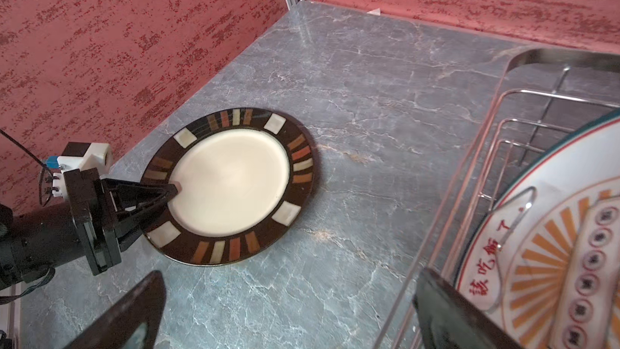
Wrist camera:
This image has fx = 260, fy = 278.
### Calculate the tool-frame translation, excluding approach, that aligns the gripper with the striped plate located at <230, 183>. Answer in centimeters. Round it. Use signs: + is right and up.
(-7, -11)

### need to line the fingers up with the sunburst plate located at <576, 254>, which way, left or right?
right

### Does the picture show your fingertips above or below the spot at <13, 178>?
below

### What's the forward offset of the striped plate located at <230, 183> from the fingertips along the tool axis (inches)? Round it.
9

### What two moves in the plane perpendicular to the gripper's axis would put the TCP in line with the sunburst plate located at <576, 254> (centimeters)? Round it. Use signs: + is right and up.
(16, -3)

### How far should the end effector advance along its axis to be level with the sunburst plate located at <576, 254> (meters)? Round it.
0.04

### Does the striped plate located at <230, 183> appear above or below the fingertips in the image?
above

